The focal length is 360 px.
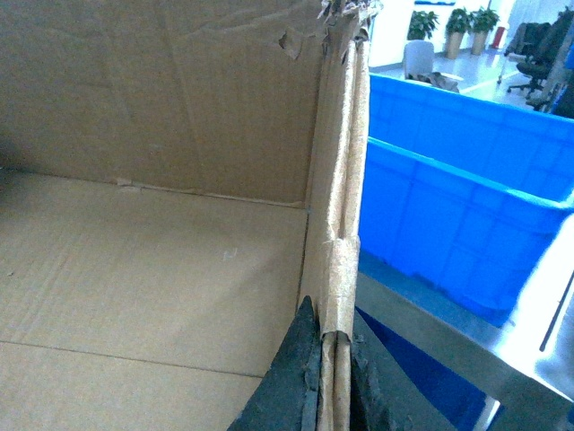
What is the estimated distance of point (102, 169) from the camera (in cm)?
31.1

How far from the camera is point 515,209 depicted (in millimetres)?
353

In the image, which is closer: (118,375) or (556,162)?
(118,375)

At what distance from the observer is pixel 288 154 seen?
265 mm

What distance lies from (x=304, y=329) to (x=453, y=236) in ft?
1.25

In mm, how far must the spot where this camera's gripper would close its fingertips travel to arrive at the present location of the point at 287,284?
176

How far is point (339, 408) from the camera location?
73 mm

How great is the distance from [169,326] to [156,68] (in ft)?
0.56

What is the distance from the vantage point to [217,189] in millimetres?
313

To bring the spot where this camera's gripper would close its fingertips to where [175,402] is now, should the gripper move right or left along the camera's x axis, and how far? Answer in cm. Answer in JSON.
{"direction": "left", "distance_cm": 8.3}

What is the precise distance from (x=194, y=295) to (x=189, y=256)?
0.04 m

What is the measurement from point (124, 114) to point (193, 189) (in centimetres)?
8.6

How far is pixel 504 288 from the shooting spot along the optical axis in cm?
39.8

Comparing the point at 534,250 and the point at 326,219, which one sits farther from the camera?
the point at 534,250

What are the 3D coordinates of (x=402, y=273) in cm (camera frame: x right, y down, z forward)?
(14.8, 7.0, 48.6)

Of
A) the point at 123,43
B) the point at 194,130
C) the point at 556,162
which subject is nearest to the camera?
the point at 123,43

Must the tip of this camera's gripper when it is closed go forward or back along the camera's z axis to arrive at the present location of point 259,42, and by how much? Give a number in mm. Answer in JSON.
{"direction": "forward", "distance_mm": 93}

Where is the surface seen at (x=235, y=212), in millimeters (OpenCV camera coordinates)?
(-50, -9, 312)

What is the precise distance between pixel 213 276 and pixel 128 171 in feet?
0.40

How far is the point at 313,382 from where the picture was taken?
0.07 m

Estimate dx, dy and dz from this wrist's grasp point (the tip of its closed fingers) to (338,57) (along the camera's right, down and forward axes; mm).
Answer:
(10, -92, 49)

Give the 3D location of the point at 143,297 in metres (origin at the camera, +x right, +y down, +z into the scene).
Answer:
(-0.111, 0.056, 0.268)

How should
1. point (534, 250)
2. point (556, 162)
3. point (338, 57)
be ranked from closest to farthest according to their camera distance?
point (338, 57), point (534, 250), point (556, 162)

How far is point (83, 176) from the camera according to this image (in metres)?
0.32

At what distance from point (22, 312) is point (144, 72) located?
0.20 meters

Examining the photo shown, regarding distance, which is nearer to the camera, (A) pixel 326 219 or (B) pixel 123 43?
(A) pixel 326 219

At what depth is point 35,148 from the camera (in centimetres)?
30.0
